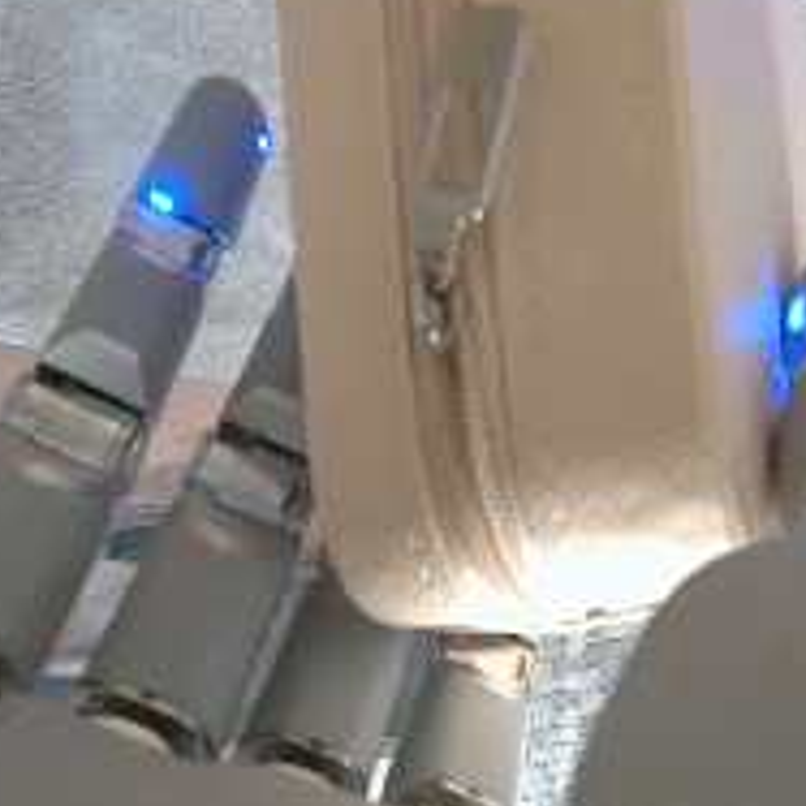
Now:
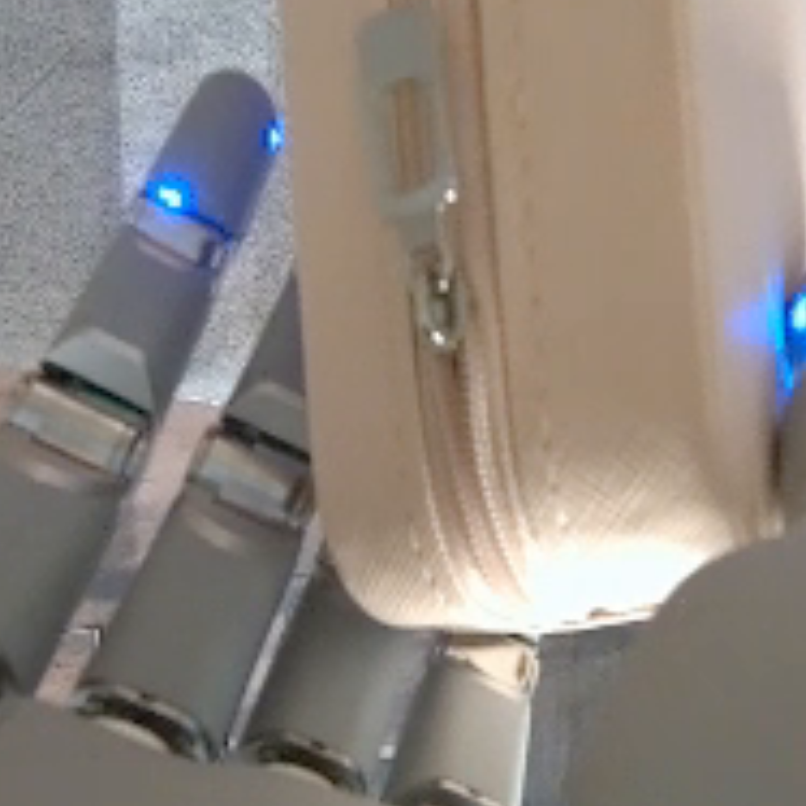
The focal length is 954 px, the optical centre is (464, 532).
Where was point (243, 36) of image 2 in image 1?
out of view
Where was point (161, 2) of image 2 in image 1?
out of view
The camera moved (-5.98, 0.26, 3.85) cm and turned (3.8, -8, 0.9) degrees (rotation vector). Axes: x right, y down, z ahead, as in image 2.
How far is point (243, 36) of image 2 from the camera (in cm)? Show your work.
In image 1: out of view, so can't triangulate
Depth by eye: about 42.7 cm
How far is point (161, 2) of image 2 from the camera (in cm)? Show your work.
In image 1: out of view, so can't triangulate
Depth by eye: about 41.6 cm
